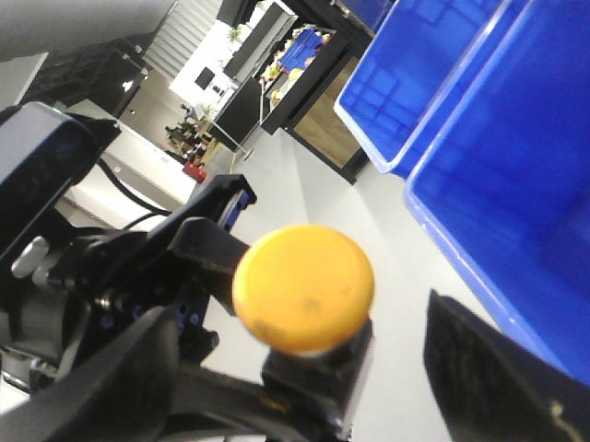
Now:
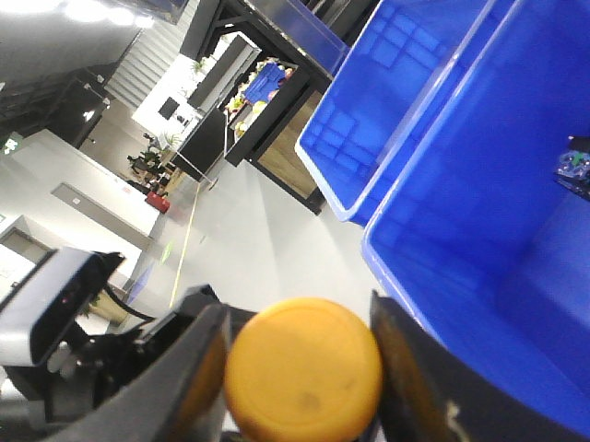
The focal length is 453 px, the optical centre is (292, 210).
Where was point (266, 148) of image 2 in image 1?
[302, 117]
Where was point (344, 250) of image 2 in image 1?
[379, 219]
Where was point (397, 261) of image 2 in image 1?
[440, 210]
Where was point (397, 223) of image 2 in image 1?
[442, 172]
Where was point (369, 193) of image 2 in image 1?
[412, 145]
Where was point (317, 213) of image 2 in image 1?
[352, 182]
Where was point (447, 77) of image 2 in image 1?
[497, 23]
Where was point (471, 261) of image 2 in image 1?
[516, 213]
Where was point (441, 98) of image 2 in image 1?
[491, 44]
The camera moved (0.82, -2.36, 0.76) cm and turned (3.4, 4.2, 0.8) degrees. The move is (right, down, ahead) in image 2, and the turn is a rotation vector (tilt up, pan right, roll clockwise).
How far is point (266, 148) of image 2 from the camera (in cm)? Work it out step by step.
Match in image 1: (302, 117)
Lens distortion: small
Without the rotation = (302, 117) rotated by (-3.4, -4.2, -0.8) degrees = (268, 145)
Shift in y = 145 − 148 = -3 px, too small to triangulate
Depth ≈ 271.7 cm
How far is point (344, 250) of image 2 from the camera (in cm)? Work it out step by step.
Match in image 1: (379, 219)
Lens distortion: small
Without the rotation = (379, 219) rotated by (-3.4, -4.2, -0.8) degrees = (345, 245)
Shift in y = 245 − 250 = -5 px, too small to triangulate
Depth ≈ 239.1 cm
